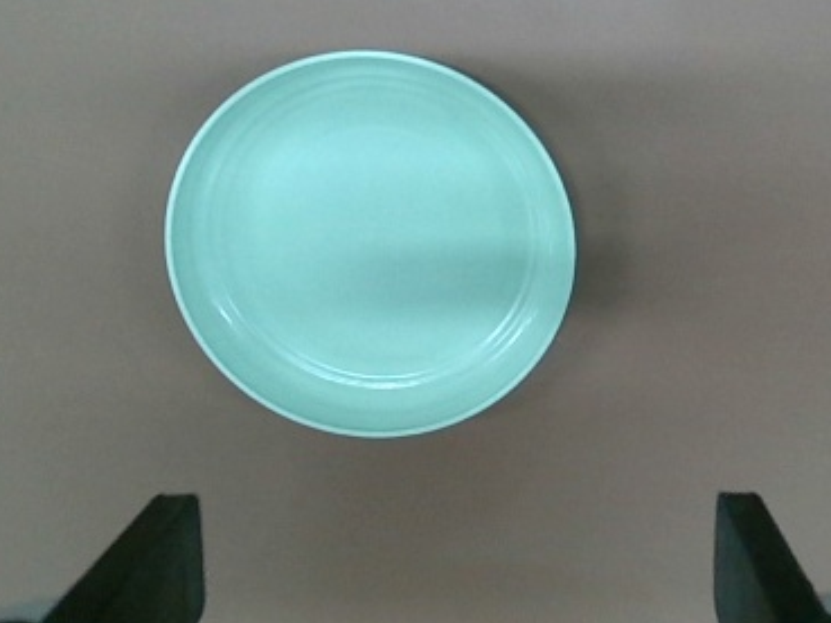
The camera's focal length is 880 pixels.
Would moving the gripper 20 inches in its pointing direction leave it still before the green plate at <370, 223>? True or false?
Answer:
False.
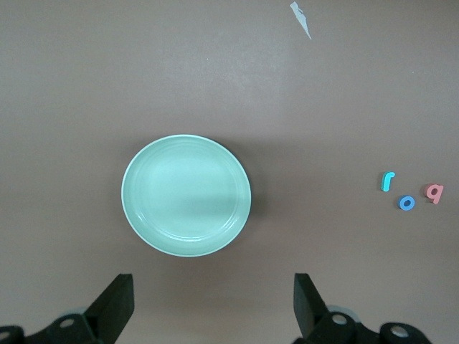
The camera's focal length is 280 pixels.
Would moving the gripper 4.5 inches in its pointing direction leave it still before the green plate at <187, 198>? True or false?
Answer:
True.
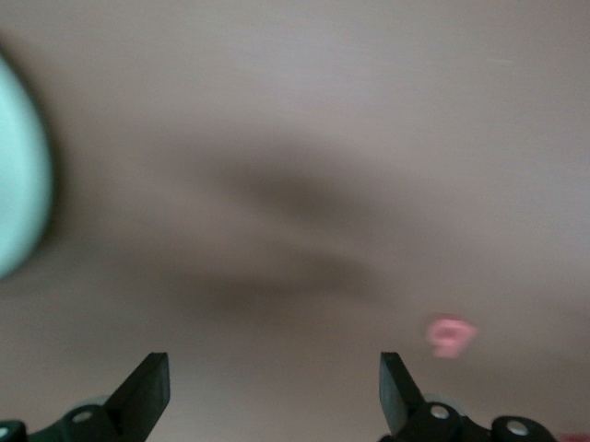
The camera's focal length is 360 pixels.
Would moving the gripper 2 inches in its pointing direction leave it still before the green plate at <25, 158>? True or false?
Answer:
True.
